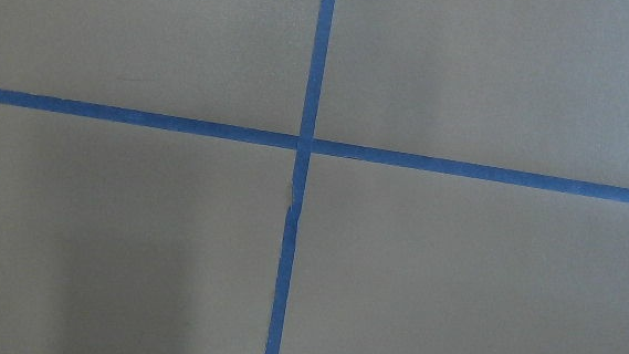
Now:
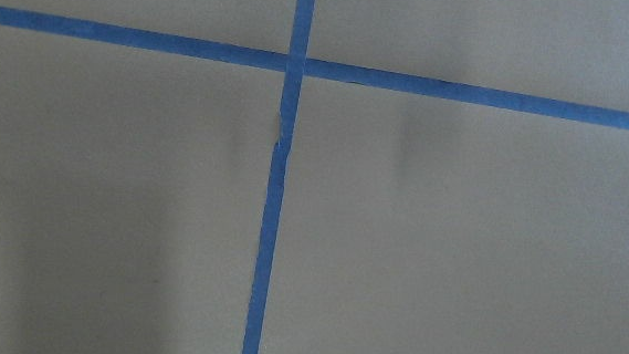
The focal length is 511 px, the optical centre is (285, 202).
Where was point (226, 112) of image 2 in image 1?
[247, 182]
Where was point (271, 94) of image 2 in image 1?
[285, 168]
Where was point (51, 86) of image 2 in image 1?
[106, 162]
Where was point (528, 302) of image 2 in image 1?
[506, 342]
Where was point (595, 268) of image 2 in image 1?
[562, 312]
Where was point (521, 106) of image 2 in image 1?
[490, 176]
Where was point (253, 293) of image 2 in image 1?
[269, 335]
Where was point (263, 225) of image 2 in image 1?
[278, 275]
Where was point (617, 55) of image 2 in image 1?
[568, 135]
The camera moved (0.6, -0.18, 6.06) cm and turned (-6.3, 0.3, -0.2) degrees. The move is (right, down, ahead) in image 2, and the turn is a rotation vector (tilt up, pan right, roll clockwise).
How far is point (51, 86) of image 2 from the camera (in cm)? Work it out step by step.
Same point in image 1: (106, 162)
Lens distortion: small
Corrected for the turn = (106, 162) rotated by (6.3, -0.3, 0.2) degrees = (101, 104)
Parallax in x = 101 - 51 = 50 px
Pixels from centre = 101 - 285 = -184 px
Depth = (focal length * move right - pixels from centre * move ahead) / parallax = (511 * 0.6 - (-184) * 6.06) / 50 = (306.6 - (-1115.04)) / 50 = 1421.64 / 50 = 28.4 cm
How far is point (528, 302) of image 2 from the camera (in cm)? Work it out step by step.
Same point in image 1: (506, 342)
Lens distortion: small
Corrected for the turn = (506, 342) rotated by (6.3, -0.3, 0.2) degrees = (497, 284)
Parallax in x = 497 - 528 = -31 px
Pixels from centre = 497 - 285 = 212 px
Depth = (focal length * move right - pixels from centre * move ahead) / parallax = (511 * 0.6 - 212 * 6.06) / (-31) = (306.6 - 1284.72) / (-31) = -978.12 / (-31) = 31.6 cm
